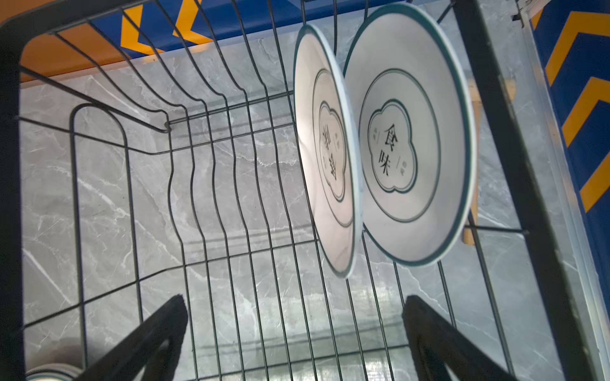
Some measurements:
> how far is the foremost plate at [327, 130] away from the gripper tips
Answer in centimeters. Roughly is fine. Don't use digits.
twelve centimetres
